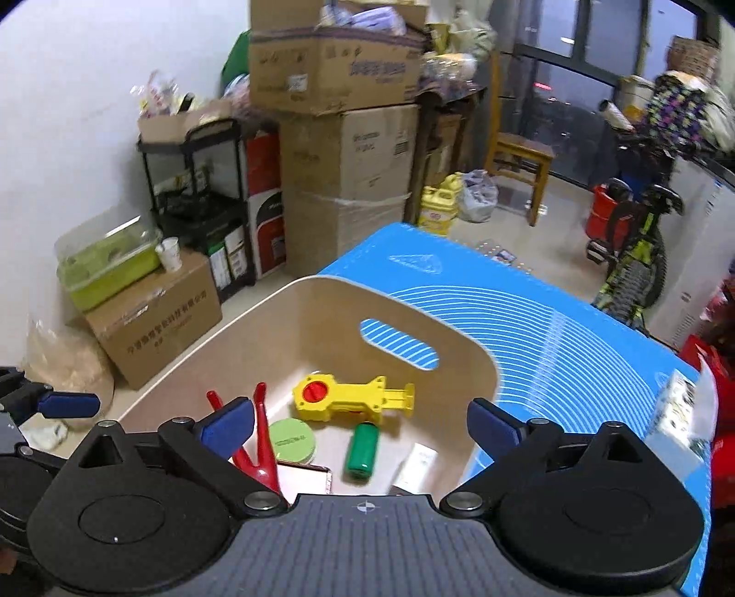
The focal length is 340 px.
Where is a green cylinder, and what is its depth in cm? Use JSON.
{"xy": [362, 448], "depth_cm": 29.0}
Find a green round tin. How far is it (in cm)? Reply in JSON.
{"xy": [292, 441], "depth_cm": 29.1}
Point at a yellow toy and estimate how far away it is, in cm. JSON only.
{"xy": [349, 398], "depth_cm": 31.1}
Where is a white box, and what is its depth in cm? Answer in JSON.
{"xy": [416, 466], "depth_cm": 26.5}
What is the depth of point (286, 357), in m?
0.340
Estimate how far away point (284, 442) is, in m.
0.290
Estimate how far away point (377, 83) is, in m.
0.767
